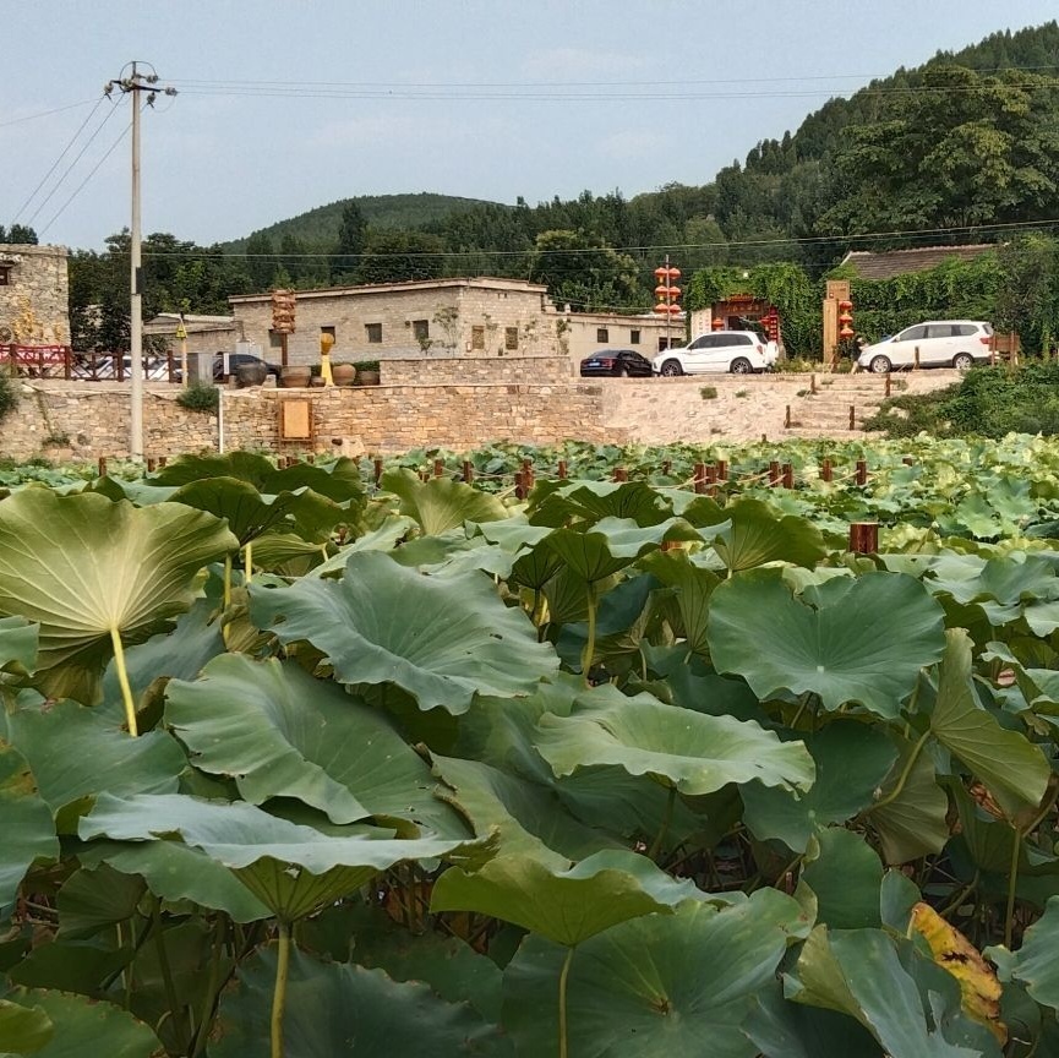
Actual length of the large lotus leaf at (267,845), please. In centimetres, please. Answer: about 60 cm
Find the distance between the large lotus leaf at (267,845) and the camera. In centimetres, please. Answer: about 296 cm
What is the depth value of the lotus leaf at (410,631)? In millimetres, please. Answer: about 3078 mm
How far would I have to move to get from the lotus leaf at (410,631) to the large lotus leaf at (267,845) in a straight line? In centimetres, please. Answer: about 39 cm
